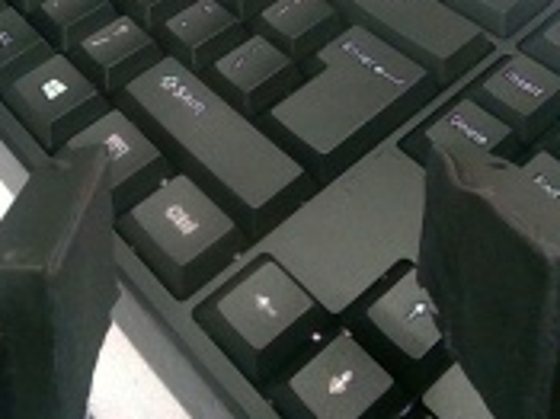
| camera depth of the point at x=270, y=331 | 12.6 centimetres |
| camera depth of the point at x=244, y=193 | 14.1 centimetres |
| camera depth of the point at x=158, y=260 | 13.5 centimetres |
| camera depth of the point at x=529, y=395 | 7.7 centimetres |
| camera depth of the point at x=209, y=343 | 12.9 centimetres |
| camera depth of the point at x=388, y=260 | 13.8 centimetres |
